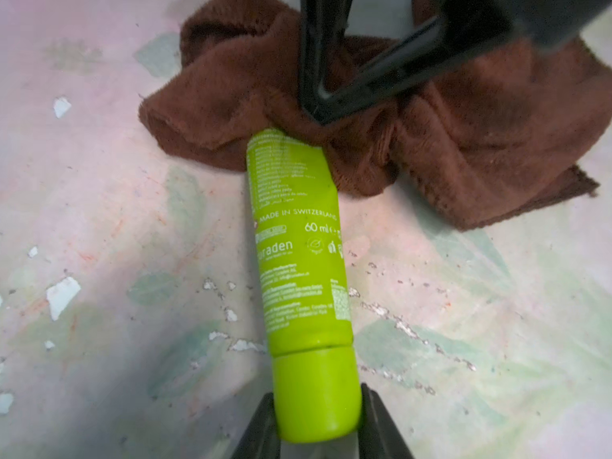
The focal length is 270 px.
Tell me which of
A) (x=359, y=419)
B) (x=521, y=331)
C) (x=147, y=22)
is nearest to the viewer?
(x=359, y=419)

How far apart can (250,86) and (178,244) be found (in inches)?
2.70

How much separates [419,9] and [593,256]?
0.138m

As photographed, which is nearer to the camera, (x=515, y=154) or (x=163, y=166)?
(x=515, y=154)

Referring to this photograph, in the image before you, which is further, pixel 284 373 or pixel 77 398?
pixel 77 398

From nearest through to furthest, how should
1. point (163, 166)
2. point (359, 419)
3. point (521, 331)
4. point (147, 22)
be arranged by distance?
point (359, 419)
point (521, 331)
point (163, 166)
point (147, 22)

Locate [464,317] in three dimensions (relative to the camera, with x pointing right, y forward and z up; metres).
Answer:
(0.064, 0.104, -0.034)

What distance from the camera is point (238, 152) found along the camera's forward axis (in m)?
0.119

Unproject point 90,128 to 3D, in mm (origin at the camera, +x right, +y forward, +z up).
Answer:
(-106, 140, 47)

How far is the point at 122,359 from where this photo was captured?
0.108 m

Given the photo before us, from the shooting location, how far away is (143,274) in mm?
117

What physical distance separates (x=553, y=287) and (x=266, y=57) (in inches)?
5.65

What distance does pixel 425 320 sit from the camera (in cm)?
10.5

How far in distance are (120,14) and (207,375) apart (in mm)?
187

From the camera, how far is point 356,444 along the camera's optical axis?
94 millimetres

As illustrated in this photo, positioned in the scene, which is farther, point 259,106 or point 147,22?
point 147,22

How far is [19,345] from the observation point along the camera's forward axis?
11.3 cm

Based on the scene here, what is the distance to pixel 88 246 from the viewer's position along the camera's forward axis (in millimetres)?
123

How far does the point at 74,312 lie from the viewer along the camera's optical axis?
0.378 ft

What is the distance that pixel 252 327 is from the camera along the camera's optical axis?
4.25 inches

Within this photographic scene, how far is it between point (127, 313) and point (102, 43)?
138 mm

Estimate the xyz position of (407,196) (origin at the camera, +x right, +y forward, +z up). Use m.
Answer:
(0.046, 0.120, 0.013)

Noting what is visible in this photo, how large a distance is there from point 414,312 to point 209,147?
10.7 cm
